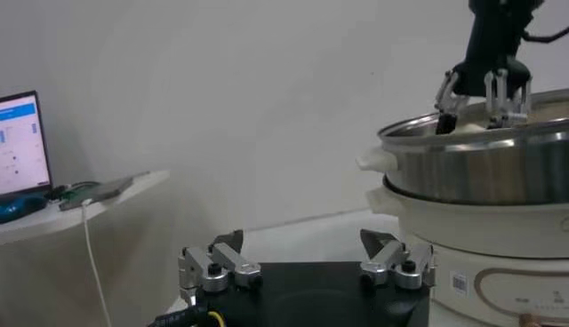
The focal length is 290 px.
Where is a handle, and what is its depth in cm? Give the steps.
Location: (378, 160)
Opposite edges: (356, 159), (396, 159)
Size in the image = 396 - 356 = 40 px
True size: about 5.3 cm
Depth = focal length * true size / size in the image = 290 * 5.3 / 40 = 38.4 cm
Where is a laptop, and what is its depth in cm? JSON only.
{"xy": [24, 163], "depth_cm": 68.1}
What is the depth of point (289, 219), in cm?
76.9
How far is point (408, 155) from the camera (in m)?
0.334
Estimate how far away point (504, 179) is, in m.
0.261
